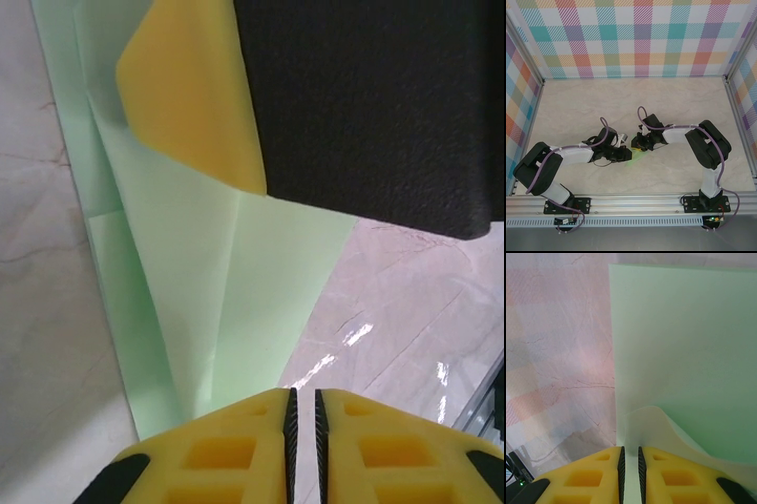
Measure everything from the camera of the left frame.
Relative to the hand, does the paper at (183, 273) fall on the left or right?
left
How much up-down offset separates the paper at (183, 273) from the TCP's approach line in the tool frame (millimeters)? Number only. Count up as positive.
21
Work out how far the paper at (183, 273) is from the camera's viewpoint. Report lengths in millimeters. Number only.
106
